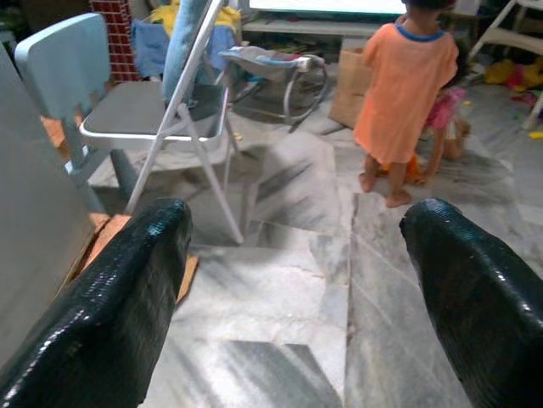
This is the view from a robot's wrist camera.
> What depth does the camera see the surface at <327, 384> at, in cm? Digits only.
82.4
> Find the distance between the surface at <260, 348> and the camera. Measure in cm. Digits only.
88.4
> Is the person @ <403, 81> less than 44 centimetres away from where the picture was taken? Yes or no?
No
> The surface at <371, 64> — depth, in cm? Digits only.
110.5
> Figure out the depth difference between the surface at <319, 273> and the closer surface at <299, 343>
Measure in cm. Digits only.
16.5
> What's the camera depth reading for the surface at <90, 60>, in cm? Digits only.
95.8
